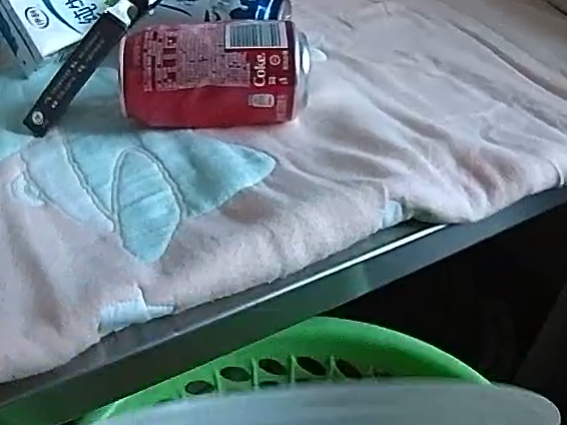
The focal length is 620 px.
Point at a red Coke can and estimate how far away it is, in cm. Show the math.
Pixel: (246, 71)
Edges: (120, 76), (308, 73)
Size in pixels = √((308 - 120)² + (76 - 73)²) = 188 px
Real size ≈ 11.2 cm
Depth = focal length × real size / size in pixels = 620 × 11.2 / 188 = 36.9 cm
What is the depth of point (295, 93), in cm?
35.7
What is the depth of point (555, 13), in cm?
58.7
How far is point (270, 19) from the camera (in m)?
0.39
